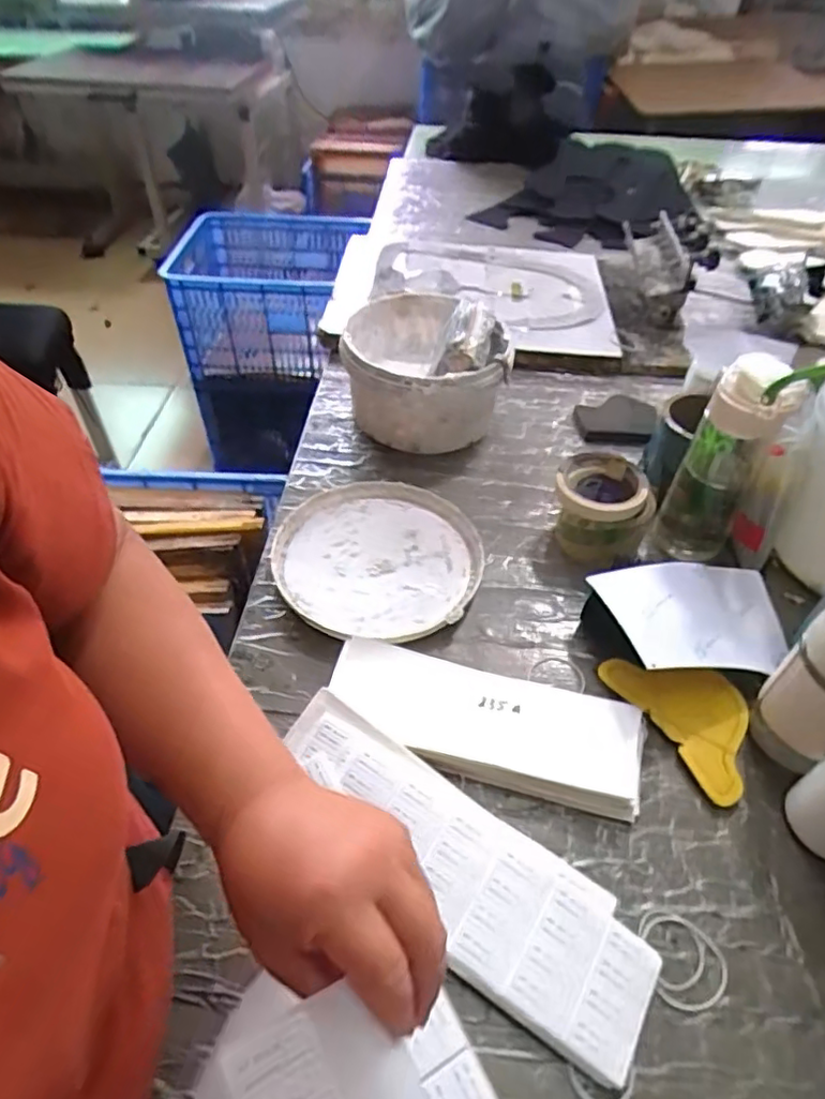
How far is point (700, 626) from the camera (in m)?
0.57
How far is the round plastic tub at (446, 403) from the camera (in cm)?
84.1
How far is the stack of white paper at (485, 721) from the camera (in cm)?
54.5
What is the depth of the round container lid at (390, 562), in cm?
67.6
